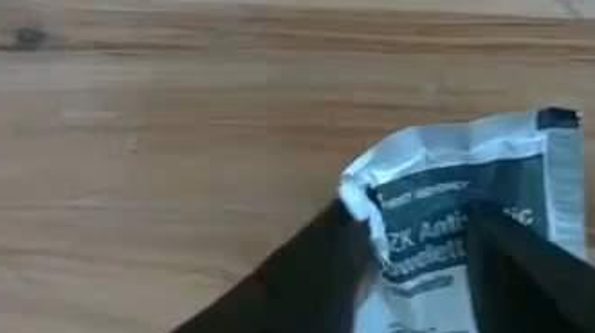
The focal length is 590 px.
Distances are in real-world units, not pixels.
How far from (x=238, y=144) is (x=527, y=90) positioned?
0.170 feet

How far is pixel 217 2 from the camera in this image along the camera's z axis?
98mm

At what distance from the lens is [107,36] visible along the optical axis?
0.10 meters

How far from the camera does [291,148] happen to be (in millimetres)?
106

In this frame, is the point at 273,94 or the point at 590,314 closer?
the point at 590,314

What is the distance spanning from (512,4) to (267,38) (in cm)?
4.1

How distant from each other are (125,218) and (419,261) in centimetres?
5.6

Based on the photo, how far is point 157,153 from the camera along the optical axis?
0.11 meters

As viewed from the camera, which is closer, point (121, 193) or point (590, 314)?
point (590, 314)

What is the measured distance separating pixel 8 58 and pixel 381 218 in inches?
2.82

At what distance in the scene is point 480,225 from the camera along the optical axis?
3.46 inches

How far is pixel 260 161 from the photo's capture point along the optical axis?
0.355ft

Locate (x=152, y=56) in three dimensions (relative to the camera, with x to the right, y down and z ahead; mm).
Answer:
(-25, -19, 103)

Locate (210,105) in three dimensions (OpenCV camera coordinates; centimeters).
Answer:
(-1.5, -1.1, 10.5)

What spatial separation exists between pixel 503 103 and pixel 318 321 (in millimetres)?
55

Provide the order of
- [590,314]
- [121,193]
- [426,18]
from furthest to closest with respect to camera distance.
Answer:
[121,193], [426,18], [590,314]

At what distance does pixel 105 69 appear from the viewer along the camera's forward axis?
105 millimetres

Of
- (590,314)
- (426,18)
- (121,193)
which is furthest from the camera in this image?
(121,193)

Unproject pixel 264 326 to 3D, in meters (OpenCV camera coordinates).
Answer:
(-0.003, 0.016, 0.061)

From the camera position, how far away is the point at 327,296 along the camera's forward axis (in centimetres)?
6.8

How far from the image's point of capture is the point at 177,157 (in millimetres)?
110
